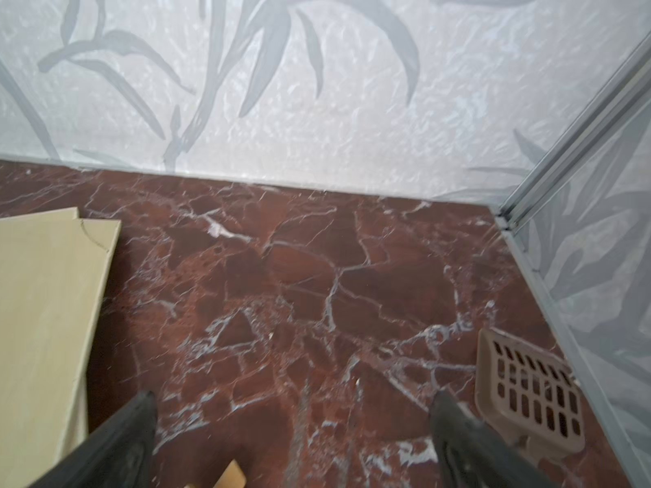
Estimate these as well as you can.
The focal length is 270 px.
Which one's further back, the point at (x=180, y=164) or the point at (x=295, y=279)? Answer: the point at (x=180, y=164)
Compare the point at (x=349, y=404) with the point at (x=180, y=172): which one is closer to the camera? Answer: the point at (x=349, y=404)
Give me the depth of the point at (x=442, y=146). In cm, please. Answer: around 45.3 centimeters
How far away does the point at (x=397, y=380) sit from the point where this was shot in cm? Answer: around 30.3 centimeters
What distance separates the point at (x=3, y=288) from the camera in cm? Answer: around 23.6 centimeters
